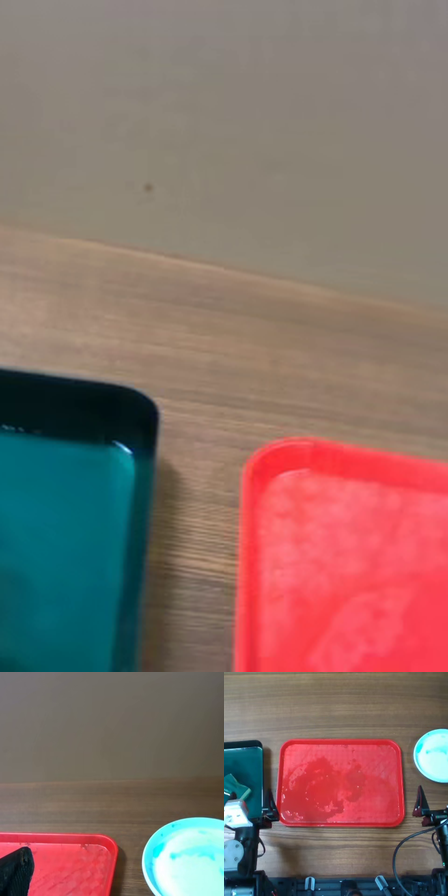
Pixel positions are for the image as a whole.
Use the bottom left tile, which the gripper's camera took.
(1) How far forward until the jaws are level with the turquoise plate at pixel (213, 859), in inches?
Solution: About 6.4 inches.
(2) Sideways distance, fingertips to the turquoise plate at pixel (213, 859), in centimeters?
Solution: Around 12.7 centimeters to the right.
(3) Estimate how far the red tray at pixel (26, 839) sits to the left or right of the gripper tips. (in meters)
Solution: Something like 0.202 meters to the left.
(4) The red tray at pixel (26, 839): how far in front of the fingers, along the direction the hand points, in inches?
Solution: About 9.3 inches along the axis.
